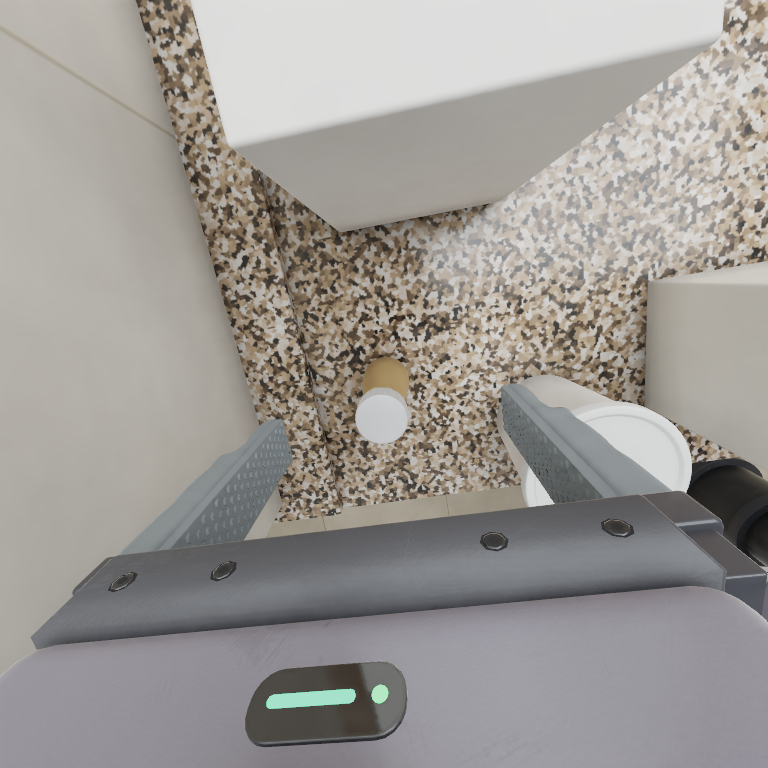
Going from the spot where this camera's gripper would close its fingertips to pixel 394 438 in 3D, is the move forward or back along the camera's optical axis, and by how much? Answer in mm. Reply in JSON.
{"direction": "forward", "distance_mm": 47}

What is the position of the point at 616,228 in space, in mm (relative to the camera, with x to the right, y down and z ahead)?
(183, -122, 283)

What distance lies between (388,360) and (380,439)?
3.54 inches

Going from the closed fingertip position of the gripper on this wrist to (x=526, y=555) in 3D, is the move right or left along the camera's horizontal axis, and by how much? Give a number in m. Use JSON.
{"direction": "right", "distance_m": 0.019}

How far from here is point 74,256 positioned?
0.167 meters

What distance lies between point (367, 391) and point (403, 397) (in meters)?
0.025

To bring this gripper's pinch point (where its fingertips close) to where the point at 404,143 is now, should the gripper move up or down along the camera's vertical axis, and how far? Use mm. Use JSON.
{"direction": "up", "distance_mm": 101}

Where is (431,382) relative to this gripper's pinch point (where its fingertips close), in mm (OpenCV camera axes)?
(39, -22, 139)

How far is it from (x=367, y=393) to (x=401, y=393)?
0.110 ft

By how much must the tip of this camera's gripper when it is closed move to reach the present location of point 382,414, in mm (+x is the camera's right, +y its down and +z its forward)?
(-5, -1, 43)

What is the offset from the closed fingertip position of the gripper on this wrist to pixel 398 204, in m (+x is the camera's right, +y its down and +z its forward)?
(0.005, -0.130, 0.035)

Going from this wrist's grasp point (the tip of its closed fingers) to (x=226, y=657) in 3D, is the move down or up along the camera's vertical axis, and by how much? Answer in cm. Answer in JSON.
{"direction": "down", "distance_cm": 1.7}

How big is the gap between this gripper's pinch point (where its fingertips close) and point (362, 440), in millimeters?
164

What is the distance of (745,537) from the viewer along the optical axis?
1.780 feet

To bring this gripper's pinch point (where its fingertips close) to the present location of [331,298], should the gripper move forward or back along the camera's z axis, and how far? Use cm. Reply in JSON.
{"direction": "forward", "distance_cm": 12.2}

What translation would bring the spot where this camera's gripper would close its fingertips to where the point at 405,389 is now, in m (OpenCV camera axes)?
(0.012, -0.016, 0.094)

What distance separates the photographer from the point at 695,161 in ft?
0.879

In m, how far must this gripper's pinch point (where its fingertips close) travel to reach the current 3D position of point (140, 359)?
0.143

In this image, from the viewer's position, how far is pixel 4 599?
0.395 ft

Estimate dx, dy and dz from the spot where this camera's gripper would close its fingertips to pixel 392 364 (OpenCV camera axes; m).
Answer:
(0.003, -0.037, 0.111)
